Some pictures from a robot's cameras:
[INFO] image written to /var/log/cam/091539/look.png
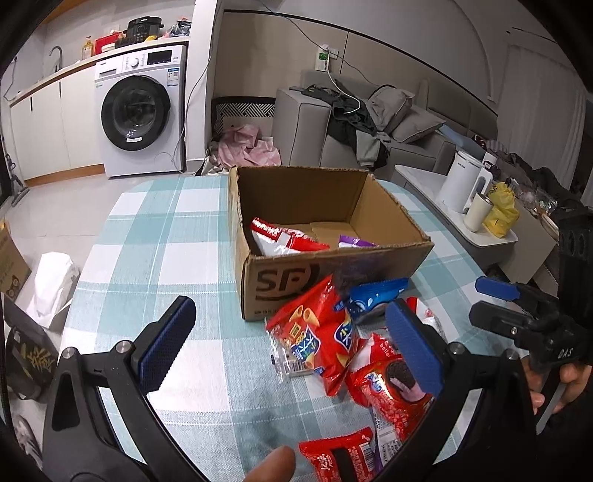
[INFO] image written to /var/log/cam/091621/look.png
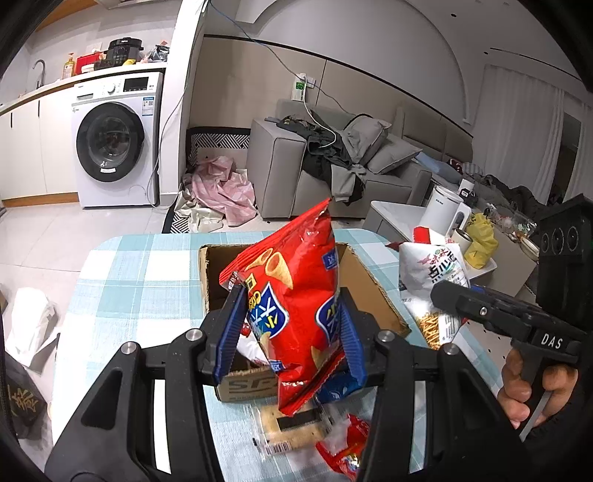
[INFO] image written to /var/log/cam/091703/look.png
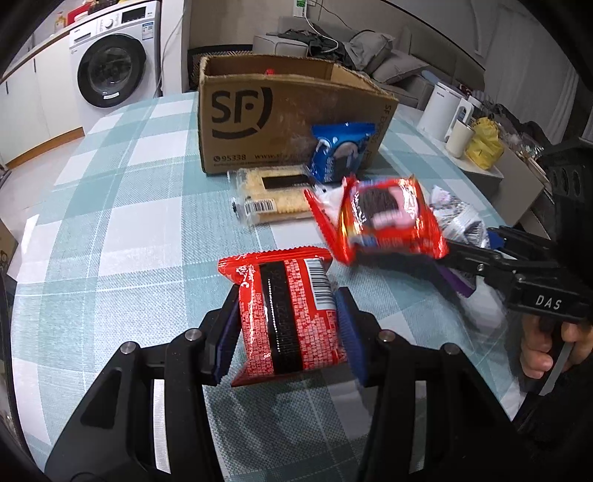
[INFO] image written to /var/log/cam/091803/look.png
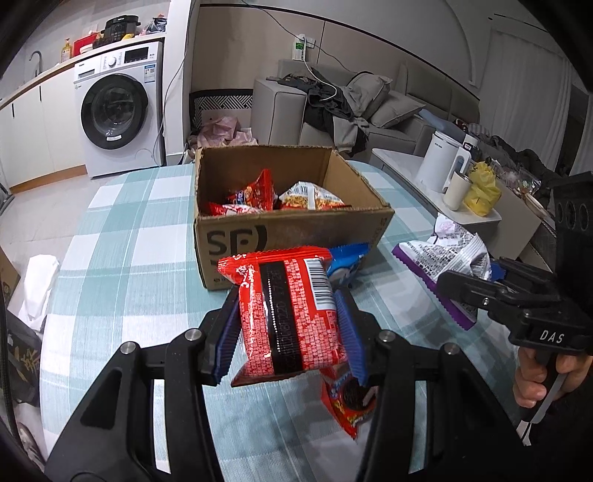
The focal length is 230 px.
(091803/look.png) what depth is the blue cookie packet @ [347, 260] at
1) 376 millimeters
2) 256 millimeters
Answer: 2)
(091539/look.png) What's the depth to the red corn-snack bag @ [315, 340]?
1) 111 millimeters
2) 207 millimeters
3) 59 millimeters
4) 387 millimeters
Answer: 2)
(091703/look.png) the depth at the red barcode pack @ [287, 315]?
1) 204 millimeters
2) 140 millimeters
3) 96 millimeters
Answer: 3)
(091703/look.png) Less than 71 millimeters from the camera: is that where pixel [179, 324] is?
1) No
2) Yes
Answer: 1)
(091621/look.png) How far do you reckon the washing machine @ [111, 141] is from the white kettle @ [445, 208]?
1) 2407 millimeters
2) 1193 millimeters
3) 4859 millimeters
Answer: 1)
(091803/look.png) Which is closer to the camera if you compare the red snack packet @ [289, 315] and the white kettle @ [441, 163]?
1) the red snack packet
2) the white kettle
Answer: 1)
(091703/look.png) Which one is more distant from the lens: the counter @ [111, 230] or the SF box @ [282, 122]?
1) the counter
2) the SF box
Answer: 2)
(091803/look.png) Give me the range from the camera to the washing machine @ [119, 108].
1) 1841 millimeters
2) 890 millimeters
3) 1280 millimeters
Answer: 3)
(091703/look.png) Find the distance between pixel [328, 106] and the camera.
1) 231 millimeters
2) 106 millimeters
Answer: 1)
